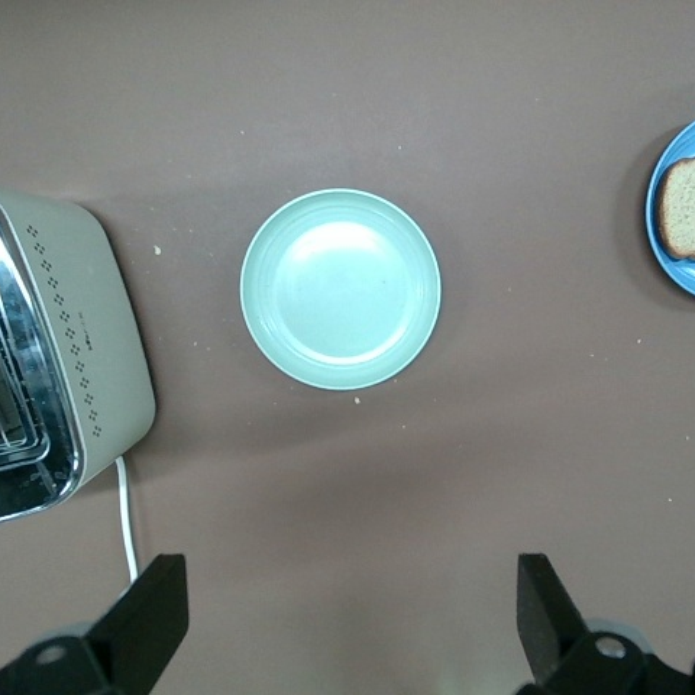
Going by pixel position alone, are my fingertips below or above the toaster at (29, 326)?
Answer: below
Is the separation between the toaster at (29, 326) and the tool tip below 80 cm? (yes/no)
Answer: yes
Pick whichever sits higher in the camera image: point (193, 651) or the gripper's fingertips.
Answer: the gripper's fingertips
